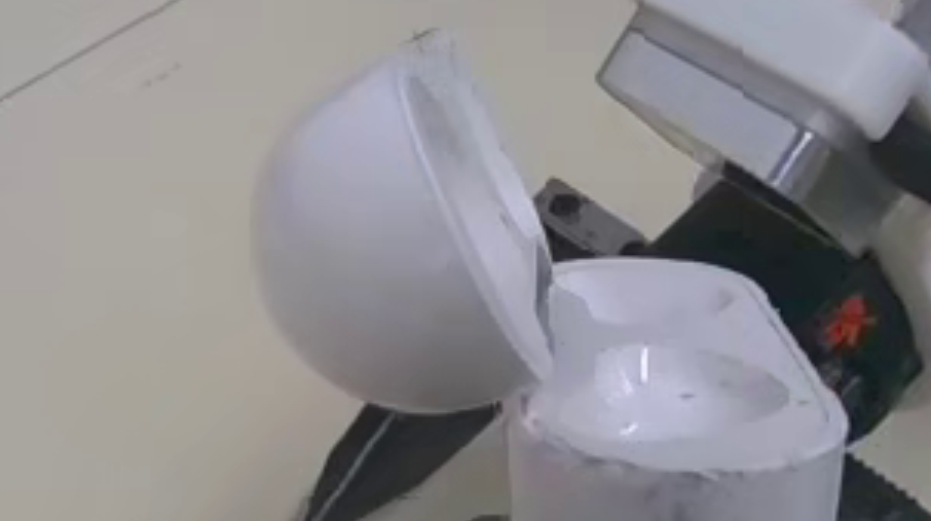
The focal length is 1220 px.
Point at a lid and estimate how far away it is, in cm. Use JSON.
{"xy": [399, 238], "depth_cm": 6.9}
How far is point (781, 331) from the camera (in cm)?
8.2
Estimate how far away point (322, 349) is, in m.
0.076
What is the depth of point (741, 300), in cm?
8.5
